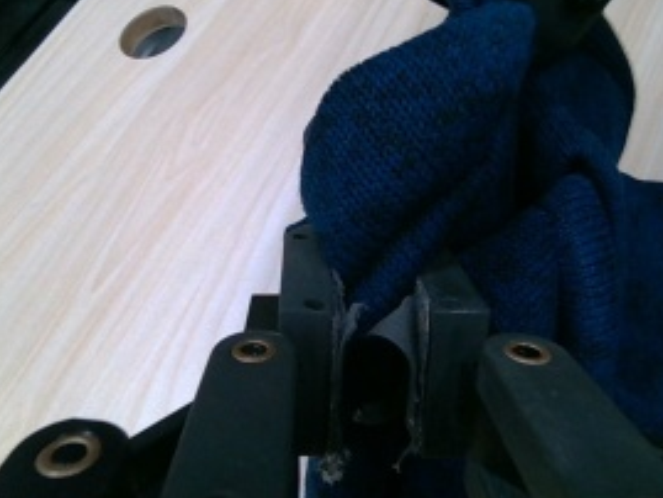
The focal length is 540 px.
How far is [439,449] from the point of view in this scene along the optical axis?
0.08 m

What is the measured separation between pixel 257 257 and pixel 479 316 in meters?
0.20

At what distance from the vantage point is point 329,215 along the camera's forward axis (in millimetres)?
91

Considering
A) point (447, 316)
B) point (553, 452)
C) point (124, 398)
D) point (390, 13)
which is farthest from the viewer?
point (390, 13)

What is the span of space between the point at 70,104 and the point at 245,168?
5.72 inches

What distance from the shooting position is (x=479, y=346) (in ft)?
0.27

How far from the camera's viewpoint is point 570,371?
0.07 m

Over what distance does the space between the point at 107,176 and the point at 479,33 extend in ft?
0.91

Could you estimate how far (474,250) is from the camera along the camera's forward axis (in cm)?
10.5

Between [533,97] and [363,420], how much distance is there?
0.08 metres

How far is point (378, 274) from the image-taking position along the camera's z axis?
0.09 m

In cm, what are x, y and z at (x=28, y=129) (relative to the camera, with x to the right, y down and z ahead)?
(-20.1, -7.9, 34.4)

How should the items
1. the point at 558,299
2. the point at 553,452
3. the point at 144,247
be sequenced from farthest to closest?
1. the point at 144,247
2. the point at 558,299
3. the point at 553,452

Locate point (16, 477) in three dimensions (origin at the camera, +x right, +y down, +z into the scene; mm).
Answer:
(-33, 24, 54)

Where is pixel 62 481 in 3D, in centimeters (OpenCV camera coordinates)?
(-2.8, 2.4, 5.4)

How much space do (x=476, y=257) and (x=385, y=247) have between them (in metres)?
0.02

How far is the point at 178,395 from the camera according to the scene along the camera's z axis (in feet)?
0.80

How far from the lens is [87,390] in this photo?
0.25m

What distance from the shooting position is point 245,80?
32.7 centimetres

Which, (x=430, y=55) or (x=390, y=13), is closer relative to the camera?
(x=430, y=55)

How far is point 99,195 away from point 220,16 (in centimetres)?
14.9

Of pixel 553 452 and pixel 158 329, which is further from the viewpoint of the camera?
pixel 158 329
